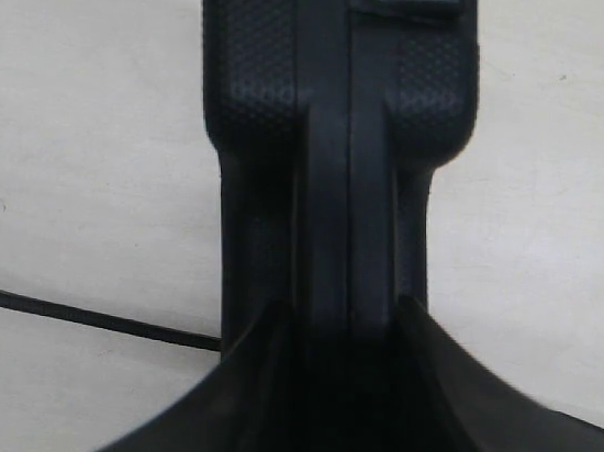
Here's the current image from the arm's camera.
relative depth pixel (x=120, y=425) wrt pixel (x=498, y=381) ... 23.2 centimeters
closest between pixel (x=13, y=416) and pixel (x=280, y=404) ... pixel (x=280, y=404)
pixel (x=466, y=189) depth estimate ... 33.1 centimeters
